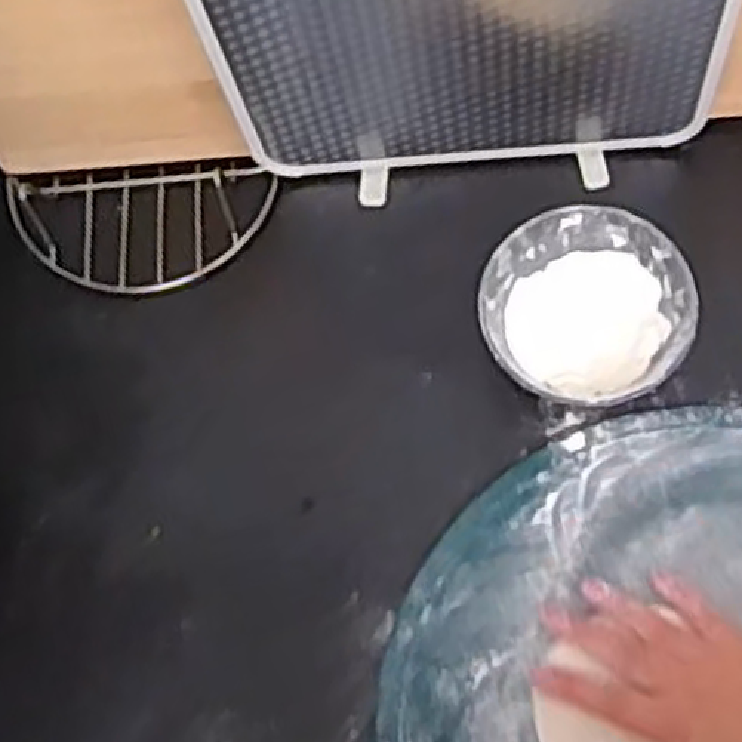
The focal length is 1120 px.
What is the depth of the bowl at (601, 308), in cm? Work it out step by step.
Endpoints: (476, 308), (699, 308)
Physical size ≈ 13.3 cm
Size in the image = 699 - 476 = 223 px
Distance from the camera = focal length * physical size / size in the image = 1120 * 13.3 / 223 = 66.8 cm
